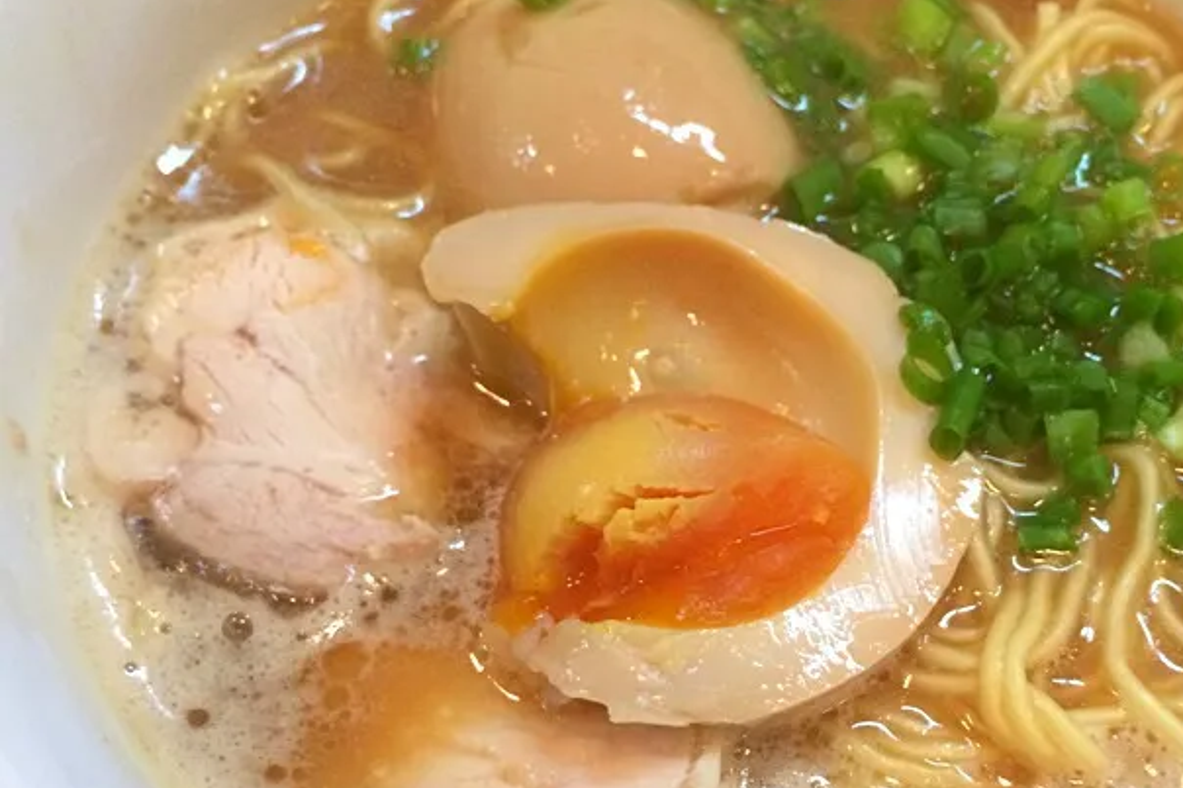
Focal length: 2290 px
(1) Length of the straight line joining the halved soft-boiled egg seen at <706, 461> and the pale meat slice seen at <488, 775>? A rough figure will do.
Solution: 3 centimeters
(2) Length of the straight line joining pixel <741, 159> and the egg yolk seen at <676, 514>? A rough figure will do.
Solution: 5 centimeters
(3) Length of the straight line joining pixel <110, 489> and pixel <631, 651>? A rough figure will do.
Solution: 6 centimeters
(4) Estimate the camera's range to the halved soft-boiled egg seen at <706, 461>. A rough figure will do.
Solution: 21 centimeters
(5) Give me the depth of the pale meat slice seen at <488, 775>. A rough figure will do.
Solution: 20 centimeters
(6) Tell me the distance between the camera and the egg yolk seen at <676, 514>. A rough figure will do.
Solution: 21 centimeters
